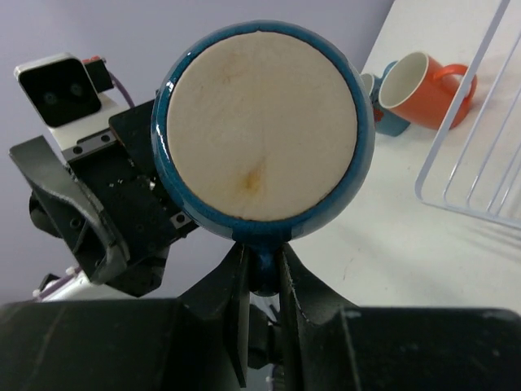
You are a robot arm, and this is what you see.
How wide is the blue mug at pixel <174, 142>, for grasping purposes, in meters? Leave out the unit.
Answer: 0.07
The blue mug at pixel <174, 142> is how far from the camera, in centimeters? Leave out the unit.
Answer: 10
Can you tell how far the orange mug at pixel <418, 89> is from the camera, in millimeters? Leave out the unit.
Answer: 395
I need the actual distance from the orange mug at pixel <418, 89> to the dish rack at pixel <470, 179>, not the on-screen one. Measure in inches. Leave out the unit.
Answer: 5
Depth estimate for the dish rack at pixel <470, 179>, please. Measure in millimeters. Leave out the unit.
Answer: 398
